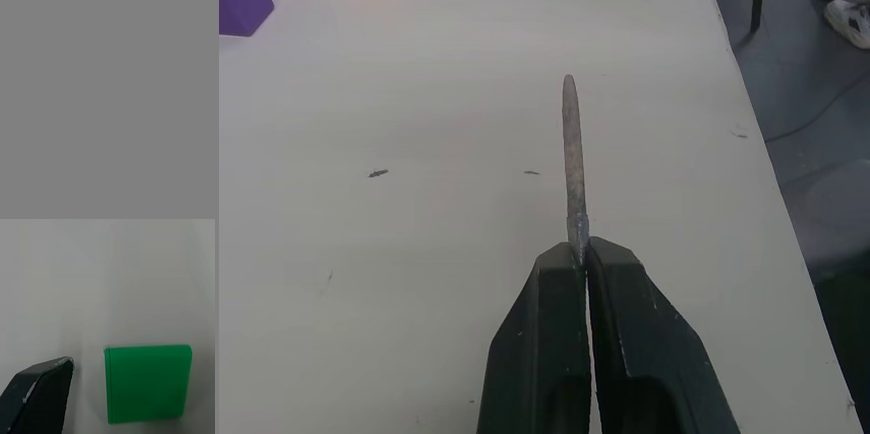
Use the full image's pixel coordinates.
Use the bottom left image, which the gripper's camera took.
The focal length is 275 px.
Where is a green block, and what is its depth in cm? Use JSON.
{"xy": [148, 382], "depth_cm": 10.0}
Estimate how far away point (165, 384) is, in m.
0.10
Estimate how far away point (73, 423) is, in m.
0.11
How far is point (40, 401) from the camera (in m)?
0.07
